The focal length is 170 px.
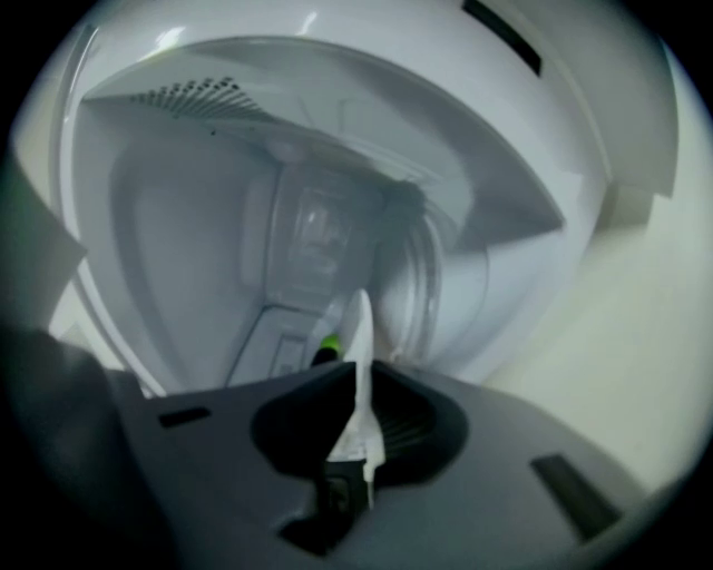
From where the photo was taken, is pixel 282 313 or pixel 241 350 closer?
pixel 241 350

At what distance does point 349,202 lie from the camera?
0.27m

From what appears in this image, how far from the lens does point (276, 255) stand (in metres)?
0.29

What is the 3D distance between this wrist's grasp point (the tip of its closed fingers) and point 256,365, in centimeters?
20.7

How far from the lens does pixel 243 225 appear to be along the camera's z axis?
8.15 inches

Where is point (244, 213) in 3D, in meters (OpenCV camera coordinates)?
(-0.161, -0.097, 0.200)

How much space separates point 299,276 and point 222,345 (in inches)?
7.04

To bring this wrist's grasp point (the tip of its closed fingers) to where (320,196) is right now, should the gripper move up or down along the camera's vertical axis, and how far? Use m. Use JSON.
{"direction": "up", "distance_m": 0.198}

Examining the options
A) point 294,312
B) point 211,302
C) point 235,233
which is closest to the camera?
point 211,302

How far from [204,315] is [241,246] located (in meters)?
0.11

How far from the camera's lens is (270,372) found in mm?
230

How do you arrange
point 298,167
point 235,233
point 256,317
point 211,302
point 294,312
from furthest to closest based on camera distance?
point 294,312 → point 256,317 → point 298,167 → point 235,233 → point 211,302

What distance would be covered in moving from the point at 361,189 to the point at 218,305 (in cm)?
27.7

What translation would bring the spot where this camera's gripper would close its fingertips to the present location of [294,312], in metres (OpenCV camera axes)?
(-0.125, 0.010, 0.223)

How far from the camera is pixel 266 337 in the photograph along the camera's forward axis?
270 mm

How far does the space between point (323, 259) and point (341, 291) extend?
70 mm

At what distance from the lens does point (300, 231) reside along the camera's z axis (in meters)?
0.28

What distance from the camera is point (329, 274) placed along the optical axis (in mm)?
323

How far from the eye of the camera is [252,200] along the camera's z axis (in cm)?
20.5

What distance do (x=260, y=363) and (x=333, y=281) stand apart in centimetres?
19.7

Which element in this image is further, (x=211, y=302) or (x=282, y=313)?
(x=282, y=313)

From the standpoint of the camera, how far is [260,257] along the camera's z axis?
266 millimetres

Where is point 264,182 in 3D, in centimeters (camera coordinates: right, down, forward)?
(-14.0, -14.8, 20.9)

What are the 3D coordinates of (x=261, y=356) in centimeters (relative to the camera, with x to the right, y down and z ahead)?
(-16.0, 12.3, 23.9)

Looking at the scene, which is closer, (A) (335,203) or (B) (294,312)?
(A) (335,203)

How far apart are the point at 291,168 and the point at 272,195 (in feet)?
0.17
